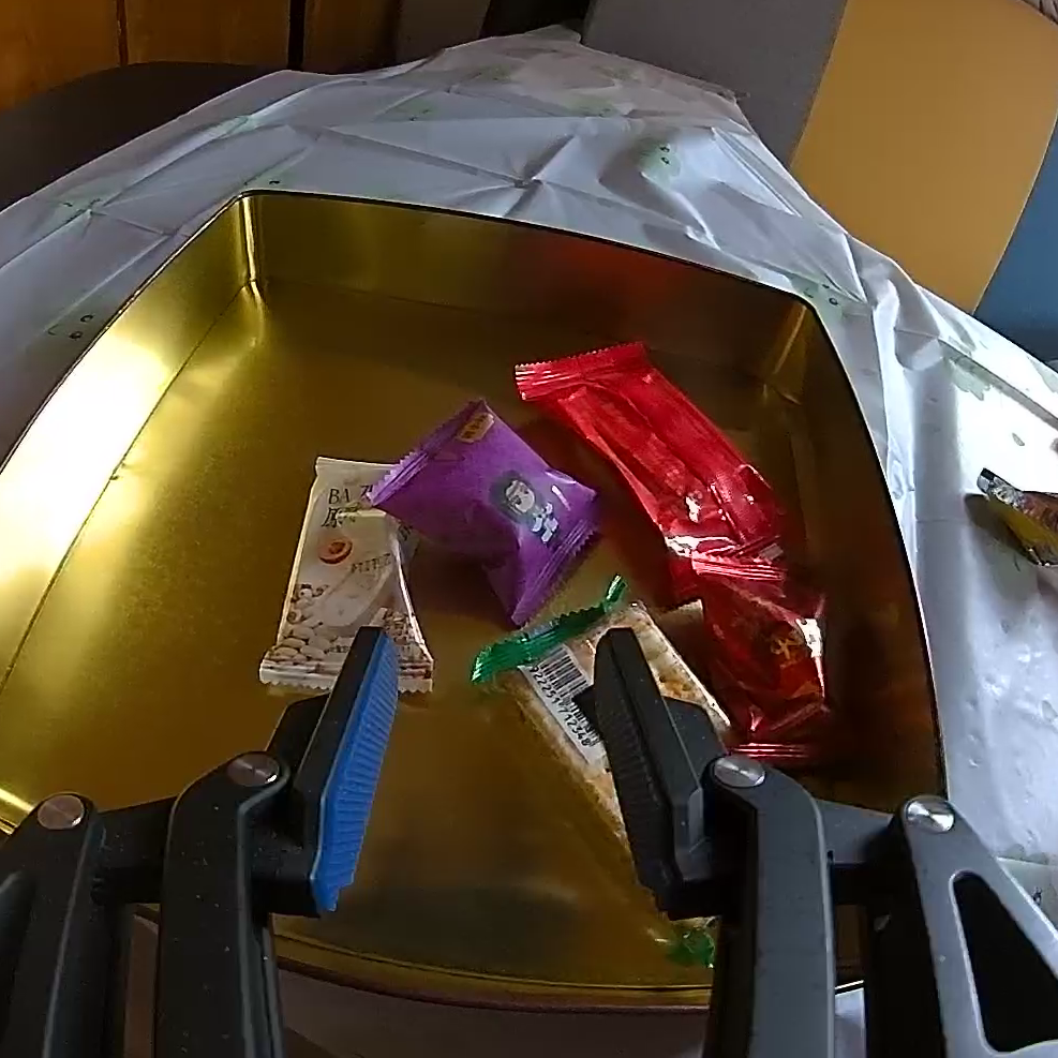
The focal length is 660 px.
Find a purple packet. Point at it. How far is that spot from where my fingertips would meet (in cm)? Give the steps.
Where the fingertips would meet: pixel (492, 641), depth ≈ 13.1 cm
Purple packet: pixel (490, 507), depth ≈ 19.5 cm
Ahead = object depth − fingertip depth = 19.5 − 13.1 = 6.4 cm
Right of the fingertips ≈ -0.1 cm
Down from the fingertips ≈ -2.3 cm
Distance = √(ahead² + right² + down²) = √(6.4² + (-0.1)² + (-2.3)²) = 6.8 cm
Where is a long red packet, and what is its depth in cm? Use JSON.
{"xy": [653, 447], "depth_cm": 23.8}
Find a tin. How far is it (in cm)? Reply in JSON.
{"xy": [100, 471], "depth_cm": 21.3}
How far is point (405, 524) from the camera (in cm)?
20.0
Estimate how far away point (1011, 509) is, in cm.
25.9
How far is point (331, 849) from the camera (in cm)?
6.9
